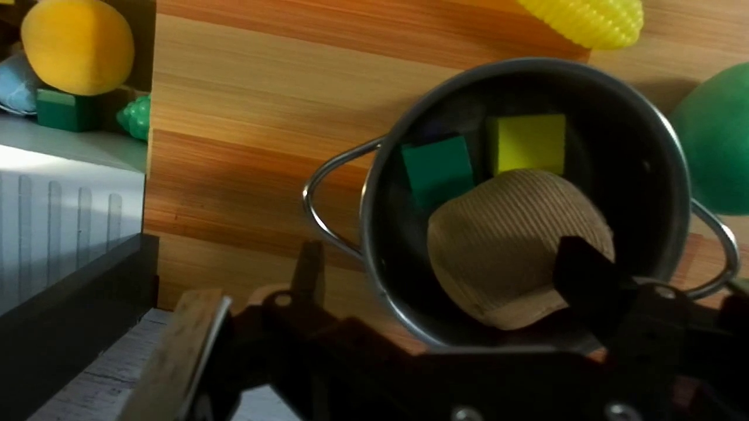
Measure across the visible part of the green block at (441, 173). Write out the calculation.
Physical size: about 2.9 cm
Endpoints: (408, 182), (470, 167)
Apparent size = sqrt((470 - 408)^2 + (182 - 167)^2) = 64 px
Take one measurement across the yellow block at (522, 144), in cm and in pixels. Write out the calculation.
Physical size: about 3.2 cm
Endpoints: (494, 145), (565, 144)
Apparent size = sqrt((565 - 494)^2 + (145 - 144)^2) = 71 px
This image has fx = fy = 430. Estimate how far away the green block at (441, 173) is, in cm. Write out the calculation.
Distance from the camera = focal length * physical size / apparent size = 430 * 2.9 / 64 = 19.5 cm
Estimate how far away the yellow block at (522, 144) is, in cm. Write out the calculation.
Distance from the camera = focal length * physical size / apparent size = 430 * 3.2 / 71 = 19.4 cm
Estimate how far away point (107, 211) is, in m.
0.265
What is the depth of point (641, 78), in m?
0.228
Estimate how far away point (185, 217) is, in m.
0.266
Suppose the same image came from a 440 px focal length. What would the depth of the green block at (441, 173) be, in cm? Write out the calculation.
Distance from the camera = focal length * physical size / apparent size = 440 * 2.9 / 64 = 19.9 cm
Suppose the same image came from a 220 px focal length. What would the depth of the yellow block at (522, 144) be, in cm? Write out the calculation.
Distance from the camera = focal length * physical size / apparent size = 220 * 3.2 / 71 = 9.9 cm
